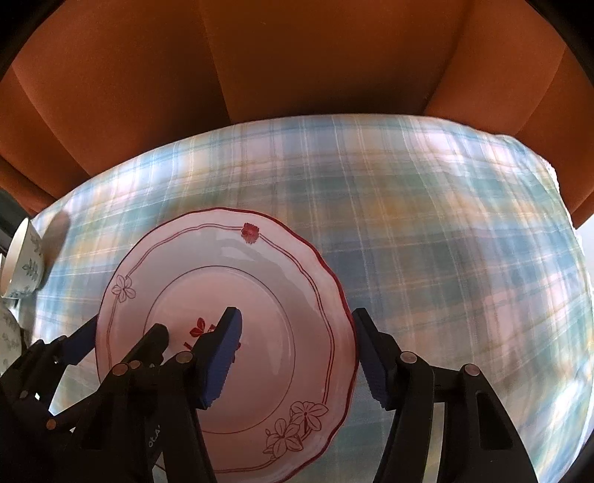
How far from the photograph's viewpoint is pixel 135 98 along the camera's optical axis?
16.0 cm

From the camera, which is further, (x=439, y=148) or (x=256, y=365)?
(x=439, y=148)

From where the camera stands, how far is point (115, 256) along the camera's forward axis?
0.567 ft

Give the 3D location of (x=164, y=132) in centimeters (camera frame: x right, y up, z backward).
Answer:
(-15.6, 14.6, -21.3)

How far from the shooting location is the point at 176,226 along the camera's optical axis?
14.0cm

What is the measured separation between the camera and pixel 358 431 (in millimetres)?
103

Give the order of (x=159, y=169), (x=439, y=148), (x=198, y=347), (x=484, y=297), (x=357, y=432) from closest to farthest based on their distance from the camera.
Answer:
(x=198, y=347)
(x=357, y=432)
(x=484, y=297)
(x=439, y=148)
(x=159, y=169)

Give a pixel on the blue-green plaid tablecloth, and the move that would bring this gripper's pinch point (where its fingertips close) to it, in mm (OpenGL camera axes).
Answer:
(427,230), offset (101, 55, -26)

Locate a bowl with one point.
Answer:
(22, 260)

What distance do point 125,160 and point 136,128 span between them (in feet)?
0.196

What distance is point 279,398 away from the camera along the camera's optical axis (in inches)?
4.30

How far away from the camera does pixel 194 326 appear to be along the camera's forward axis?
0.439 feet

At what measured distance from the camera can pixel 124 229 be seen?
0.609 feet

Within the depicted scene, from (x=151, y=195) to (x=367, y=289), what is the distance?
22.2 cm

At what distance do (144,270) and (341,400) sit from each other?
0.146 metres

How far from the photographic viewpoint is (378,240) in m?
0.156

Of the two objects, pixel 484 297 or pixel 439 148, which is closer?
pixel 484 297

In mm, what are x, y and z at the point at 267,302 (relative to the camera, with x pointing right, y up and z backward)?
(-16, -28, -132)

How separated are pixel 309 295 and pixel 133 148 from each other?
29.2 centimetres
